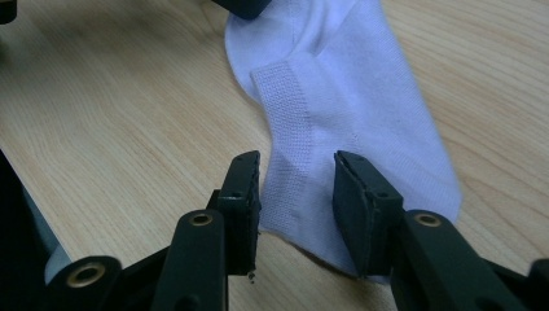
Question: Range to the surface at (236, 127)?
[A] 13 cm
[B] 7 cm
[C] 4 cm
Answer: A

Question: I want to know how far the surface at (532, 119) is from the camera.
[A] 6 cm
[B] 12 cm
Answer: B

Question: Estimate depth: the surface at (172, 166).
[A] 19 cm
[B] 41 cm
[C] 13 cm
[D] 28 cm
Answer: C

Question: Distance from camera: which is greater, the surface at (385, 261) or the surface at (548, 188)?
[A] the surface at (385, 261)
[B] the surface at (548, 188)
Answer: B

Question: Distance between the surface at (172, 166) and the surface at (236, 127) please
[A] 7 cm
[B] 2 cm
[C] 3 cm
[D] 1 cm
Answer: C

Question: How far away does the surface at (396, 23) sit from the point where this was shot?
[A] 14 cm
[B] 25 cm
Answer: A

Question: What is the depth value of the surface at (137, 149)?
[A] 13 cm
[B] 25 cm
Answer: A

